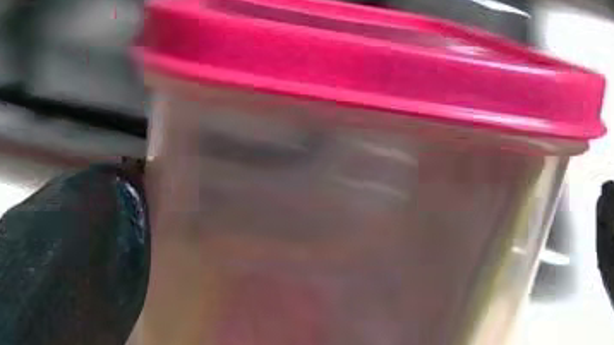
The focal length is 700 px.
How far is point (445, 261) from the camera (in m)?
0.10
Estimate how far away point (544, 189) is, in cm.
9.5
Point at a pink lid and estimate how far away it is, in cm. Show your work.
Pixel: (366, 57)
Endpoints: (145, 22), (604, 96)
Span in the image = sqrt((604 - 145)^2 + (96 - 22)^2) = 465 px
Real span ≈ 6.0 cm
Depth = focal length * real span / span in the image = 700 * 6.0 / 465 = 9.0 cm
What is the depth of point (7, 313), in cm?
6.2
